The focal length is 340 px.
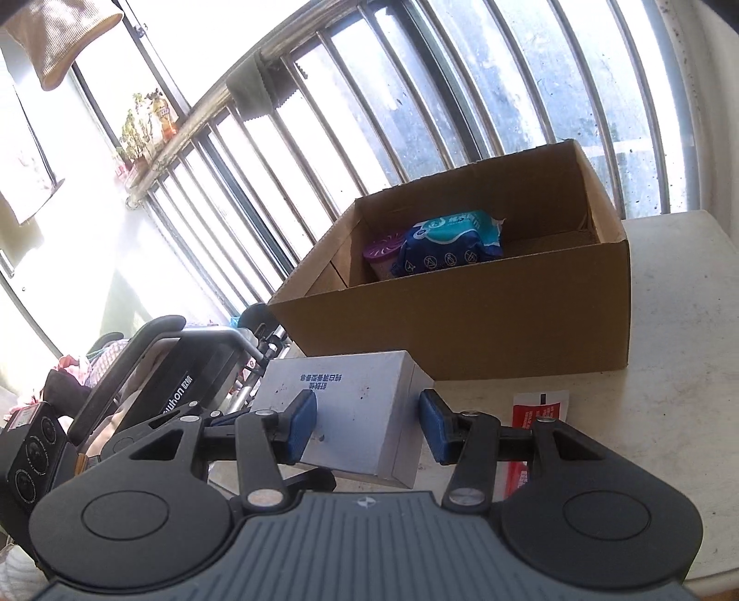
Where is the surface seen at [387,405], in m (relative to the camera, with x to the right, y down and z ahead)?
(0.007, 0.031, 0.116)

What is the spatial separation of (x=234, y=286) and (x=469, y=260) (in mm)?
1295

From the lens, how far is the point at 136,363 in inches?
18.02

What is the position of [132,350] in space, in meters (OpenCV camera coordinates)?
(-0.364, 0.053, 0.445)

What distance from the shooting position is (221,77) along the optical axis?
0.808m

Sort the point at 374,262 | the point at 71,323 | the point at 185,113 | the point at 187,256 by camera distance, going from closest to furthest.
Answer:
the point at 374,262 → the point at 71,323 → the point at 185,113 → the point at 187,256

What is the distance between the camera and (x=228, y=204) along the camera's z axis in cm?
112.6

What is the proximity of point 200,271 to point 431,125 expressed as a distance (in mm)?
1264

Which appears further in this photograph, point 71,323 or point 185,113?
point 185,113

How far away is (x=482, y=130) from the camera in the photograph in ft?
2.134

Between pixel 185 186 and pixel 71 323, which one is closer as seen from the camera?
pixel 71 323

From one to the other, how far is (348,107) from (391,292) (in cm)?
68.2

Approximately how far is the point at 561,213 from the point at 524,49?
0.464 meters

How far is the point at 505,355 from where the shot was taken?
245 millimetres

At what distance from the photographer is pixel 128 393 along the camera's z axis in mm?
483

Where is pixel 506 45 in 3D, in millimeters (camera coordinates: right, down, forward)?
(266, -517, 465)

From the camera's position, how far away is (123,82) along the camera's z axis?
91.4cm

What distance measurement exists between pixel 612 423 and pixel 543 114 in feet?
2.006

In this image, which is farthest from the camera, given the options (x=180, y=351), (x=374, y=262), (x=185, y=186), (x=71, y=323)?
(x=185, y=186)

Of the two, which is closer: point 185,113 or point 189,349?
point 189,349

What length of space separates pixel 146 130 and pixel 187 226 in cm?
46.7

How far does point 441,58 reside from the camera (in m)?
0.572

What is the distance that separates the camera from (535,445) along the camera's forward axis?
74 mm
